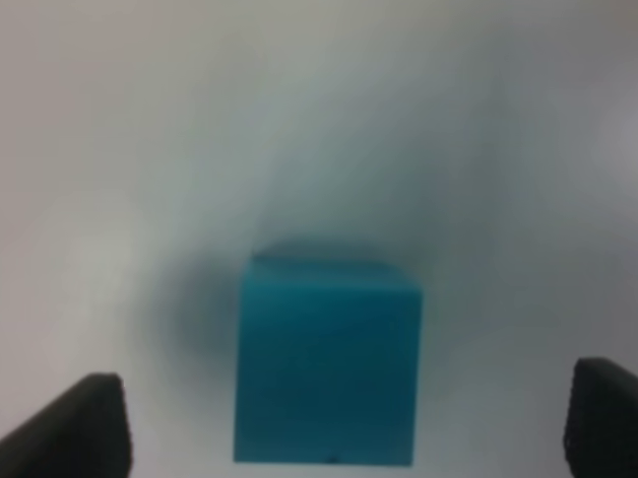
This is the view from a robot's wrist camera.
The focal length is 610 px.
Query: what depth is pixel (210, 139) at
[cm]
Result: 14.5 cm
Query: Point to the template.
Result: I'd need a view that shows the template, and this one doesn't.
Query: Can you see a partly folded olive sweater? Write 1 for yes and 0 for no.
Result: 0
